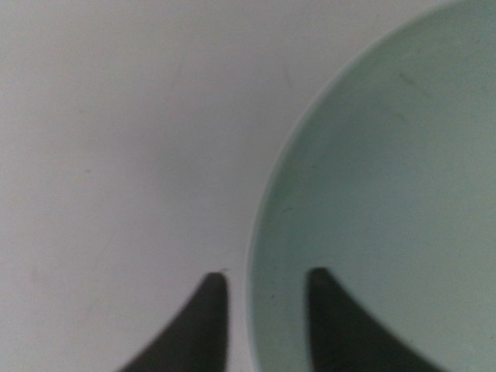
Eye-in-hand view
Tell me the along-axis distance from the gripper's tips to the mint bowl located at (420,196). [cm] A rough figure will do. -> 6 cm forward.
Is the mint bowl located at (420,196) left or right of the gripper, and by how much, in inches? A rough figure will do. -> Should be 2 in to the right.
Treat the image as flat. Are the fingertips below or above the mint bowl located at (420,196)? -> In the image, the fingertips are below the mint bowl located at (420,196).
